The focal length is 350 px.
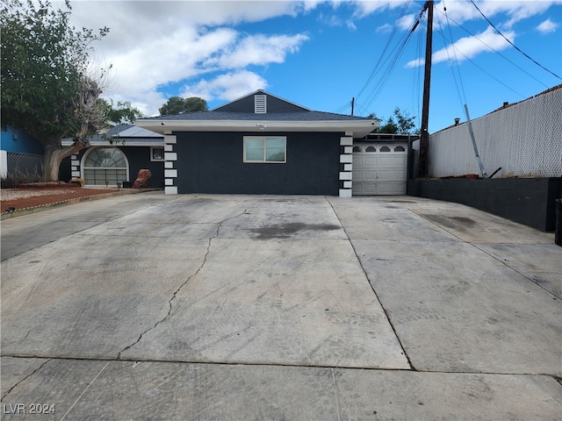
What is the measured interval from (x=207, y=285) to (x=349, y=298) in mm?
1723

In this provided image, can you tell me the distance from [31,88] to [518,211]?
17.0 metres

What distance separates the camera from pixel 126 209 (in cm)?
949

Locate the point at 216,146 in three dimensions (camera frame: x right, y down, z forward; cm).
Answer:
(-255, -252, 1388)

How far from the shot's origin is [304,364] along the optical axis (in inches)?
111

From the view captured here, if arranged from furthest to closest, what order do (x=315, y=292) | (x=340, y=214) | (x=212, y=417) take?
(x=340, y=214) > (x=315, y=292) > (x=212, y=417)

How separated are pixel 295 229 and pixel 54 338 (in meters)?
4.81

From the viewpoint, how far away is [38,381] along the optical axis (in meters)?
2.57

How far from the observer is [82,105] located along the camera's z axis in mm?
16062

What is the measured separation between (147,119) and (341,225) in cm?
887

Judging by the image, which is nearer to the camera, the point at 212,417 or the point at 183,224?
the point at 212,417

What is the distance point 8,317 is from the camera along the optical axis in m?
3.53

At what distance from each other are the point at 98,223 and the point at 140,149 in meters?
12.3

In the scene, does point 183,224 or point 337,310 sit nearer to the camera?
point 337,310

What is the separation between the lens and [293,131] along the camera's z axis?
1361cm

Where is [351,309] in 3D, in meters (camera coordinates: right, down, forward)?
(0.76, 1.06, 3.78)

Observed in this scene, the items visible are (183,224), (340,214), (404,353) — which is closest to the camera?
(404,353)

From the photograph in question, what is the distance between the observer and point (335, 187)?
45.6 ft

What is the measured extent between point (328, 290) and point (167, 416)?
94.5 inches

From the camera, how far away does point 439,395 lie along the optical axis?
8.10 feet

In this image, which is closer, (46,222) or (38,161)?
(46,222)

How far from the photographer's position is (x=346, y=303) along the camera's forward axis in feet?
12.8

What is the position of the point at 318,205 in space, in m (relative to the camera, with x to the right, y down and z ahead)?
(1.13, -0.15, 10.60)
